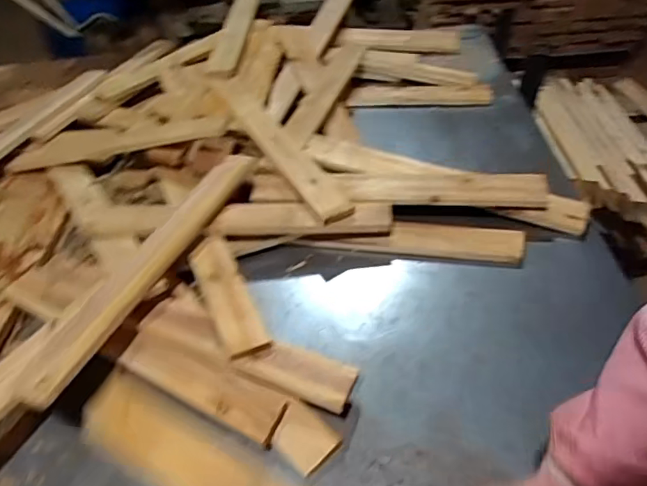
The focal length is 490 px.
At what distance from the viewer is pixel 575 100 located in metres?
1.262

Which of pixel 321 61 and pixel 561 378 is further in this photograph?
pixel 321 61

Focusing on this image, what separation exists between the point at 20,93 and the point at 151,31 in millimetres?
515

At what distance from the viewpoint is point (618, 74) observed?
2.170 m

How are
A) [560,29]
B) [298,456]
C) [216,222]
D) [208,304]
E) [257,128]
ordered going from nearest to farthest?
[298,456], [208,304], [216,222], [257,128], [560,29]

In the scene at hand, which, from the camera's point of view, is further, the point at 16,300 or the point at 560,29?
the point at 560,29

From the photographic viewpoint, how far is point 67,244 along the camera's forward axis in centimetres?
82.6

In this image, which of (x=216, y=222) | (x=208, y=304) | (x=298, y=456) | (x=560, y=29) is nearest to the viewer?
(x=298, y=456)

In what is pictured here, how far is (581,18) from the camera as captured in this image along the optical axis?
1920mm

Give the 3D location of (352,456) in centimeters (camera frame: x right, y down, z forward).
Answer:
(3.5, 25.4, 58.0)

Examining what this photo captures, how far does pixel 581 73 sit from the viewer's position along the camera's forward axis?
2156 mm

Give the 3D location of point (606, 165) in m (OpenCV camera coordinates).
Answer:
(0.655, -0.178, 1.130)

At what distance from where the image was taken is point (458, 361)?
652 millimetres

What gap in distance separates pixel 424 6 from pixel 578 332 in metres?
1.727

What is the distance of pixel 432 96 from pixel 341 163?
0.348 meters

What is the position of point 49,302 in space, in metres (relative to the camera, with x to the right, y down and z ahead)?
(-0.397, 0.086, 0.707)

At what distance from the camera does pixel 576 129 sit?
115.6 centimetres

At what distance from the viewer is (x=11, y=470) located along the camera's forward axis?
22.80 inches

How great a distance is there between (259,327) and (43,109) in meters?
0.859

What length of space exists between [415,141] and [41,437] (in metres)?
0.792

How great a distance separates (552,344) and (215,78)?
0.810 meters

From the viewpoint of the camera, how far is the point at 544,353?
647 mm

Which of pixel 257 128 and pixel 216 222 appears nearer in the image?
pixel 216 222
